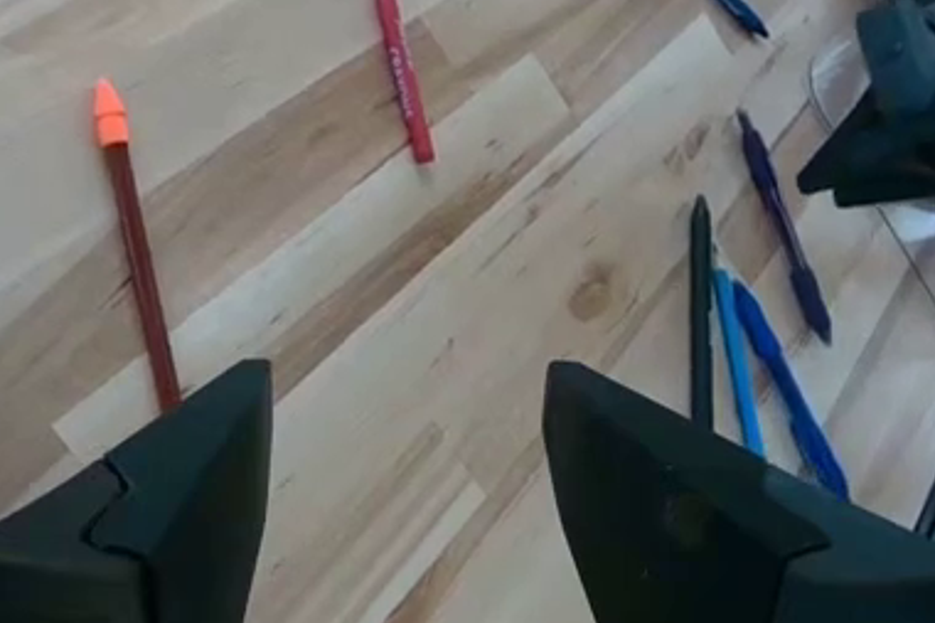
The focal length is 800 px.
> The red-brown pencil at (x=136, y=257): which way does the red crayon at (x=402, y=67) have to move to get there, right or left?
left
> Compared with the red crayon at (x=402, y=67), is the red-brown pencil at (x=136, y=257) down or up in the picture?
down
